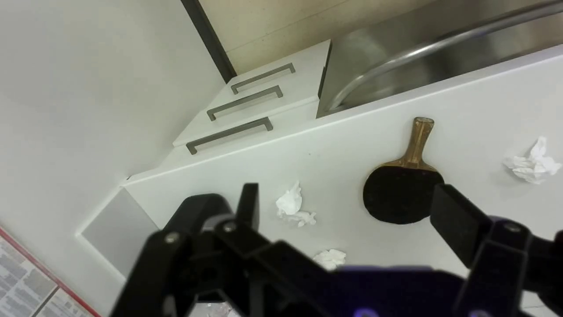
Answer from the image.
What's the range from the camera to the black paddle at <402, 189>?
About 0.645 m.
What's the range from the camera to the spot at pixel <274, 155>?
About 0.650 m.
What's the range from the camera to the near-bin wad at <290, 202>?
About 0.698 m.
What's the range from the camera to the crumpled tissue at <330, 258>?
About 0.782 m.
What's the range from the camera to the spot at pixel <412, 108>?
About 0.552 m.
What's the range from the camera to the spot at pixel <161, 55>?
About 1.006 m.
